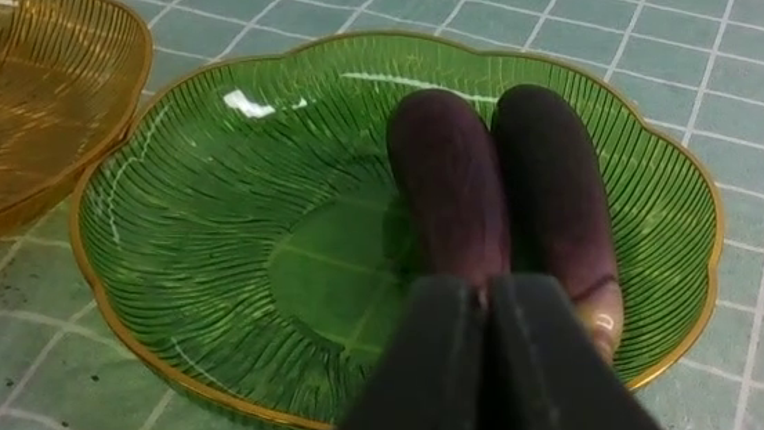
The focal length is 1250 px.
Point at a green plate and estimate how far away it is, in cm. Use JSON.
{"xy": [242, 231], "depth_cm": 53.1}
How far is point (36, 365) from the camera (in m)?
0.454
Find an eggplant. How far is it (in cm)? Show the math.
Pixel: (556, 190)
Opposite edges: (524, 233), (609, 214)
Size in the image = √((609 - 524)² + (233 - 214)²) = 87 px
Actual size ≈ 3.5 cm
Depth = focal length × actual size / size in the image = 1250 × 3.5 / 87 = 50.3 cm
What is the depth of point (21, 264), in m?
0.499
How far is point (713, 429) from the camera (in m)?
0.453
